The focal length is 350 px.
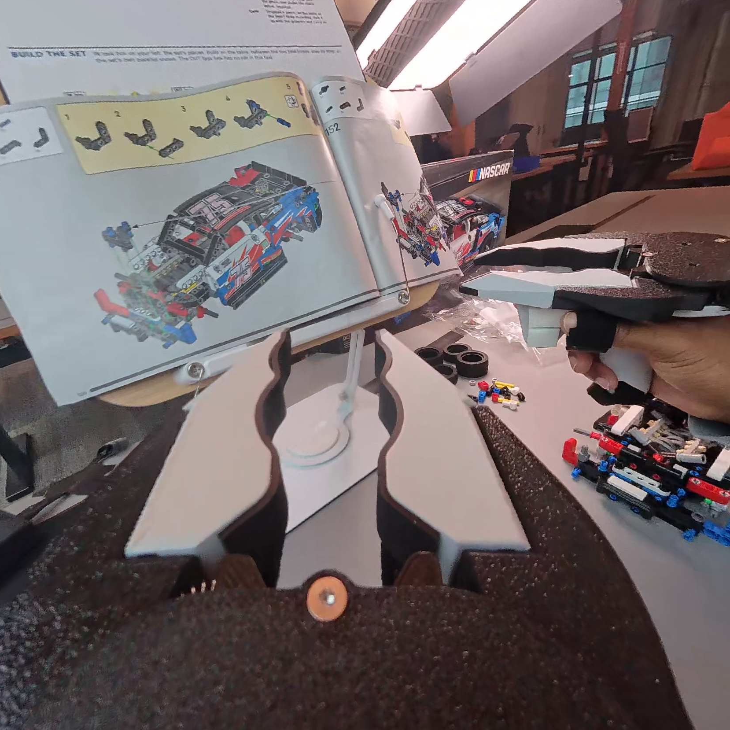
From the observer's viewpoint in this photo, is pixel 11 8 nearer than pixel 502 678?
No

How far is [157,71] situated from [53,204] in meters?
0.132

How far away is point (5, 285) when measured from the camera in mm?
209

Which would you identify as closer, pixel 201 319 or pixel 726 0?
pixel 201 319

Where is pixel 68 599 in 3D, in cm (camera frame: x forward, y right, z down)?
(5.1, -4.6, 3.6)

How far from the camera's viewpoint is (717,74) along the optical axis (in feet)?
15.551

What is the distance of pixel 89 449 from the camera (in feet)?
5.161

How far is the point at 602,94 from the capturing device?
521.9cm

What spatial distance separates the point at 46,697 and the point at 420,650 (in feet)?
0.156

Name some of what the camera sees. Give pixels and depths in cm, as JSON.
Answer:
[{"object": "open instruction booklet", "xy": [176, 232], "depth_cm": 24.9}, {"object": "white book stand", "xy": [322, 447], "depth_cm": 39.1}, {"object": "partly built toy car", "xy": [661, 465], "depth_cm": 29.9}]

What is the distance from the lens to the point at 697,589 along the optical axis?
24.9 cm

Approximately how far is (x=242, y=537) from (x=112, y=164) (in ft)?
0.934

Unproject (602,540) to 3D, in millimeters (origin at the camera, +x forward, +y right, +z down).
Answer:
(66, 42, 32)

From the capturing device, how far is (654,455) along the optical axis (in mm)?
320

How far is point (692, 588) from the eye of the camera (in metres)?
0.250

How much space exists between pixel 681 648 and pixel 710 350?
0.178m

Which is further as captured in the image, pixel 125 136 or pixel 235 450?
pixel 125 136

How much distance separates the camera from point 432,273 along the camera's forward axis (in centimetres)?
36.7
